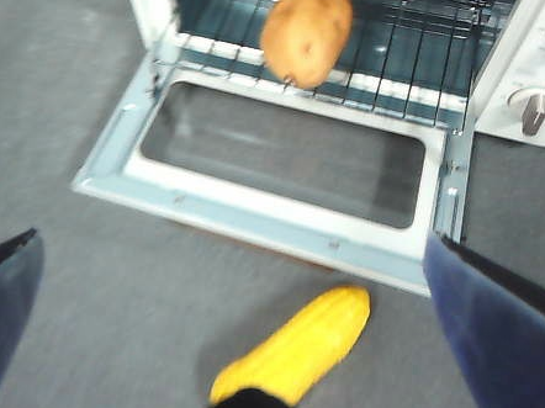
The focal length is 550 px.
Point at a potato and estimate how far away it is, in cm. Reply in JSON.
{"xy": [310, 21], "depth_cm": 39.3}
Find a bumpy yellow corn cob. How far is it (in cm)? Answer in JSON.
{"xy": [315, 340], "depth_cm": 37.0}
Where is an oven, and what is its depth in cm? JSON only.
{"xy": [479, 33], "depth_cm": 48.8}
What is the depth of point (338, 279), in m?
0.43
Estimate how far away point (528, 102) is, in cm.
41.4
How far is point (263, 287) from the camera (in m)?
0.43
